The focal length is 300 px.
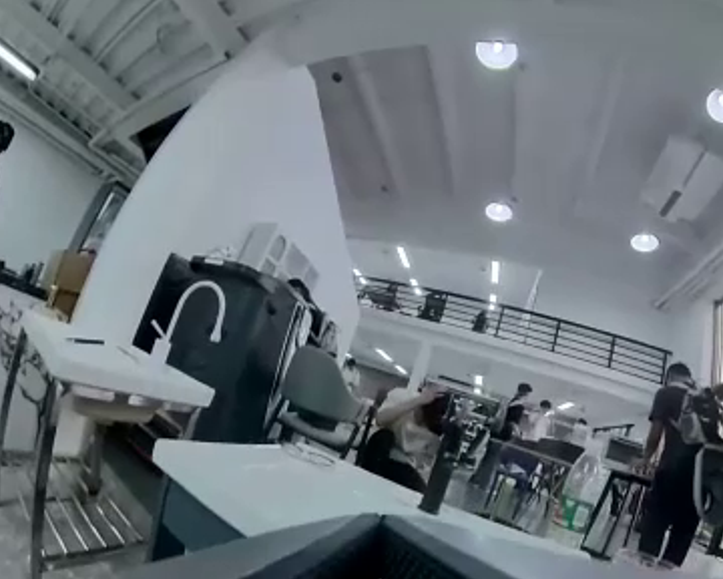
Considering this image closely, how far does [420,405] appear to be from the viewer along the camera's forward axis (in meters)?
1.559

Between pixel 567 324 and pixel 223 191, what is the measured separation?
6.566 meters

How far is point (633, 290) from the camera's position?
220.36 inches

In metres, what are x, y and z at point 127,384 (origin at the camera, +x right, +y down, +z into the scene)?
(-0.575, 0.199, 0.613)

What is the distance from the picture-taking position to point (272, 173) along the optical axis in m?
2.954

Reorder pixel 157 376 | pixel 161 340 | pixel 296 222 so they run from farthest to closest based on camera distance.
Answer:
1. pixel 296 222
2. pixel 161 340
3. pixel 157 376

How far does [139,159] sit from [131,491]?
3.664 metres

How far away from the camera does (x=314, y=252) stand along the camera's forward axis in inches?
149.36

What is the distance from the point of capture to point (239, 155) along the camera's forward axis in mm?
2562

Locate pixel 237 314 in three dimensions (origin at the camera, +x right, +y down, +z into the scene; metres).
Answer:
(-0.563, 0.098, 1.344)

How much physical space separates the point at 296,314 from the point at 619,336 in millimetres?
6820

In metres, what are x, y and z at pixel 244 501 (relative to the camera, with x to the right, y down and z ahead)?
(-0.141, 0.235, 0.278)

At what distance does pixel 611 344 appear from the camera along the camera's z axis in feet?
17.066

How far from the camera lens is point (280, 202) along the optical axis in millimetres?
3120

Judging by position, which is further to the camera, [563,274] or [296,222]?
[563,274]

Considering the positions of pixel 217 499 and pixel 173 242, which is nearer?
pixel 217 499

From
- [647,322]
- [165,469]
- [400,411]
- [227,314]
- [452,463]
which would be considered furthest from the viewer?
[647,322]

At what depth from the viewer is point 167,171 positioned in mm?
1426

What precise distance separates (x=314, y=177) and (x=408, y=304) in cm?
468.6

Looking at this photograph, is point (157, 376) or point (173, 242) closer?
point (157, 376)

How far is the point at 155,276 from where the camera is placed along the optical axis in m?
1.355

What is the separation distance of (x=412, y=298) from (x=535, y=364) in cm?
335.0

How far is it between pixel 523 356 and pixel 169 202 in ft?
20.583
